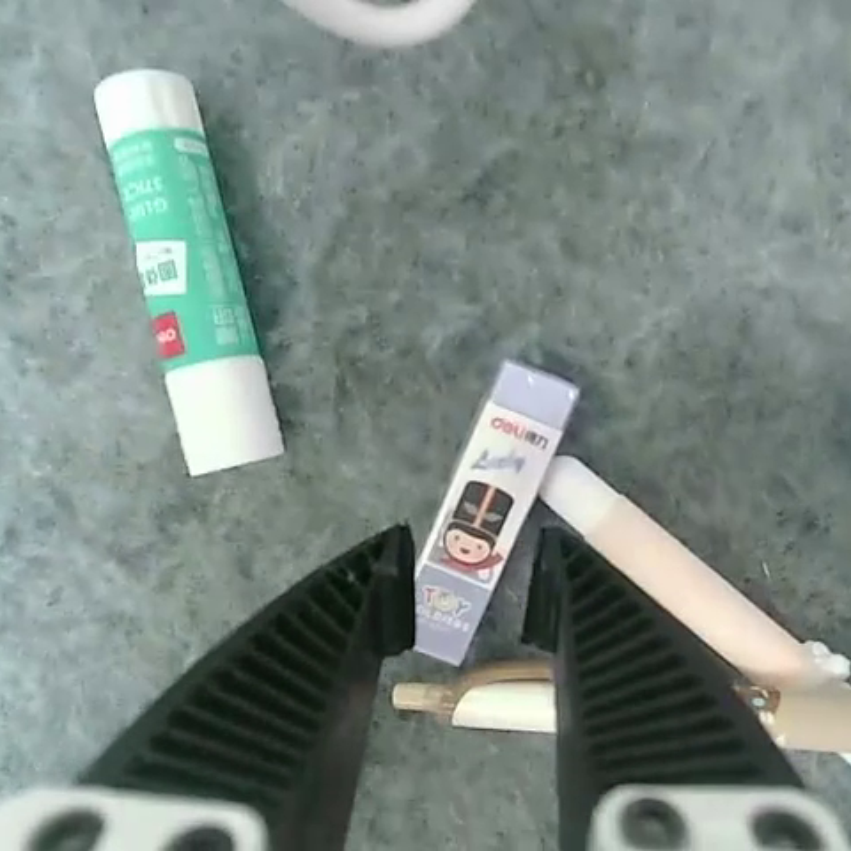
[request] How far does the eraser extend at its longest? Give it in inches.
[reply] 2.4 inches
[request] Find the distance between the eraser located at (497,467) and the table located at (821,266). Give it in inches.
[reply] 3.0 inches
[request] Along the viewing direction, how far away is the table? Give it in inches.
[reply] 6.2 inches
[request] Find the true width of the eraser. Give it in inches.
[reply] 0.6 inches
[request] Estimate the distance from the camera to the cream pen. Give it in inches.
[reply] 6.2 inches
